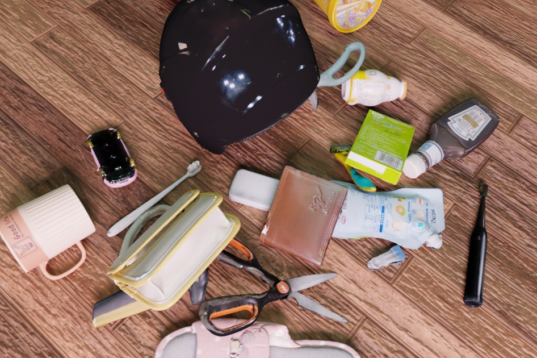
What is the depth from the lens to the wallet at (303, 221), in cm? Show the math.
Edges: (317, 176), (289, 254)
True size across the view ≈ 12.1 cm
Size in pixels = sqrt((317 - 289)^2 + (254 - 176)^2) = 83 px
Focal length ≈ 520 px
Distance from the camera = focal length * true size / size in pixels = 520 * 12.1 / 83 = 75.8 cm
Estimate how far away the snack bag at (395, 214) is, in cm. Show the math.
Edges: (338, 216), (444, 224)
True size across the view ≈ 16.3 cm
Size in pixels = sqrt((444 - 338)^2 + (224 - 216)^2) = 106 px
Distance from the camera = focal length * true size / size in pixels = 520 * 16.3 / 106 = 80.0 cm
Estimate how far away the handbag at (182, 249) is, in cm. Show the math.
Edges: (221, 195), (125, 292)
True size across the view ≈ 18.3 cm
Size in pixels = sqrt((221 - 125)^2 + (292 - 195)^2) = 136 px
Distance from the camera = focal length * true size / size in pixels = 520 * 18.3 / 136 = 70.0 cm
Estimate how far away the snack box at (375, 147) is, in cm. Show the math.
Edges: (393, 118), (370, 175)
True size across the view ≈ 9.9 cm
Size in pixels = sqrt((393 - 370)^2 + (175 - 118)^2) = 61 px
Distance from the camera = focal length * true size / size in pixels = 520 * 9.9 / 61 = 84.4 cm
